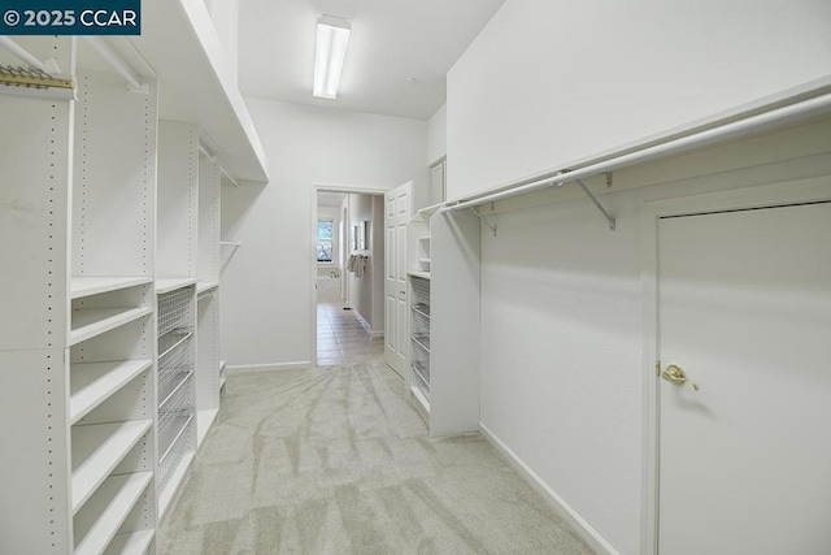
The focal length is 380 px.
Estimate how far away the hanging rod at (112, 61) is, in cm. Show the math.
Edges: (90, 36), (143, 92)
True size ~ 28.8 cm
Apparent size = sqrt((143 - 90)**2 + (92 - 36)**2) = 77 px
Distance = focal length * true size / apparent size = 380 * 28.8 / 77 = 142.1 cm
